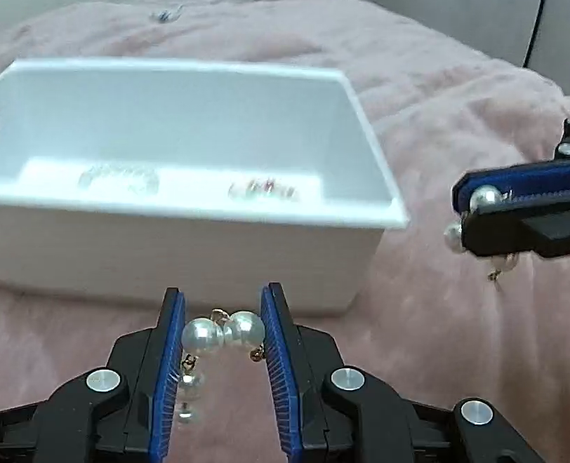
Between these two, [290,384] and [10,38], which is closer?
[290,384]

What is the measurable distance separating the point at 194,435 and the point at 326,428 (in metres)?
0.17

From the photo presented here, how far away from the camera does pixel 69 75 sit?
0.31m

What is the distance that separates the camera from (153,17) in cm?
58.2

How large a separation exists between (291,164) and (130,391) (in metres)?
0.32

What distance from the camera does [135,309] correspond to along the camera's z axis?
266 mm

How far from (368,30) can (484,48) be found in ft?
3.99

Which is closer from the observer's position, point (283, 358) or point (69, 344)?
point (283, 358)

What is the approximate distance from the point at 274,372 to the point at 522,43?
1775 mm

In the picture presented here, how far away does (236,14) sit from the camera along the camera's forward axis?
0.62 m

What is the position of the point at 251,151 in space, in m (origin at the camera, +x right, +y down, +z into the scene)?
(-0.029, -0.070, 0.373)

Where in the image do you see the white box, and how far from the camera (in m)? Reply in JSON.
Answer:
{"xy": [134, 262], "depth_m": 0.235}

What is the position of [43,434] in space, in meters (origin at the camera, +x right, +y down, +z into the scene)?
(-0.040, 0.036, 0.060)

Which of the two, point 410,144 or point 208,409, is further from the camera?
point 410,144

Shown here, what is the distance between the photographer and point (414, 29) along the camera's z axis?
0.65 metres

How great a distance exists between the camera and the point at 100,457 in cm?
6.4

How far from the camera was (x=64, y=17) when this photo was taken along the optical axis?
0.60 meters

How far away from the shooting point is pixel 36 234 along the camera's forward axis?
0.21 m
